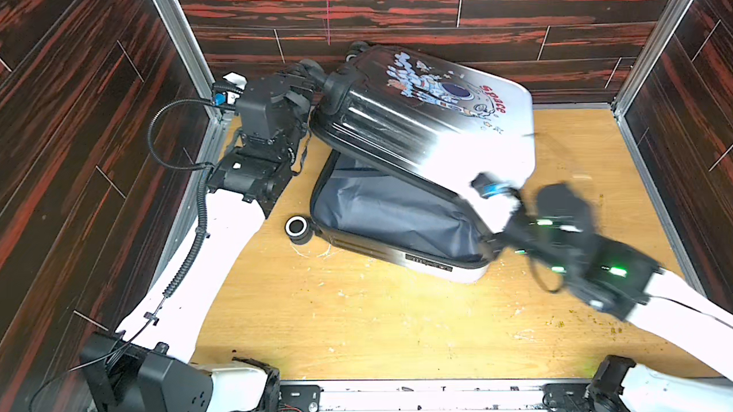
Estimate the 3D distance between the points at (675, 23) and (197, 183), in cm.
126.7
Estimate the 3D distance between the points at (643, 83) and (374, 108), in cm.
86.6
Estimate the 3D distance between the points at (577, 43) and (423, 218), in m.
0.607
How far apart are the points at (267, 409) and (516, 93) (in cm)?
77.6
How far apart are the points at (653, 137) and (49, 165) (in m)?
1.307
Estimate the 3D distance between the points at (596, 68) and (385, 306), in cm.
84.8
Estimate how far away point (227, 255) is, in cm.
50.2
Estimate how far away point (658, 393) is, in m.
0.592
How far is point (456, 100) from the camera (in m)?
0.809
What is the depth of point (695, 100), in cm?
94.9
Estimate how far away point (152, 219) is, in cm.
95.7
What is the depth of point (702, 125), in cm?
92.3
